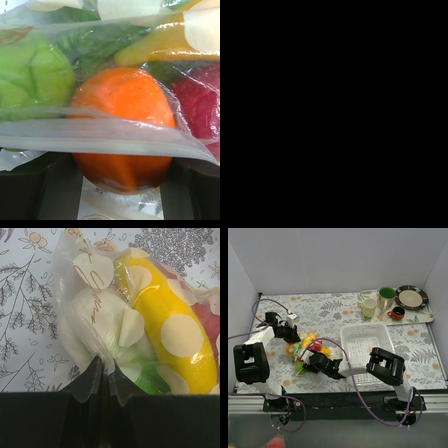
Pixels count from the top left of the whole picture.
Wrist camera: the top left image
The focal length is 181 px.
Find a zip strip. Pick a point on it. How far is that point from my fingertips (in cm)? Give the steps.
Where the fingertips would meet: pixel (121, 135), depth ≈ 14.9 cm
Zip strip: pixel (91, 135), depth ≈ 8.7 cm
Ahead = object depth − fingertip depth = 8.7 − 14.9 = -6.2 cm
Right of the fingertips ≈ -1.4 cm
Down from the fingertips ≈ -0.8 cm
Distance = √(ahead² + right² + down²) = √((-6.2)² + (-1.4)² + (-0.8)²) = 6.4 cm
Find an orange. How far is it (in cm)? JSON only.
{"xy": [123, 105], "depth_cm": 9.0}
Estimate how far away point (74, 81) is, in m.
0.106
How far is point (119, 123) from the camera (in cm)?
8.8
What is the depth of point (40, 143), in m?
0.088
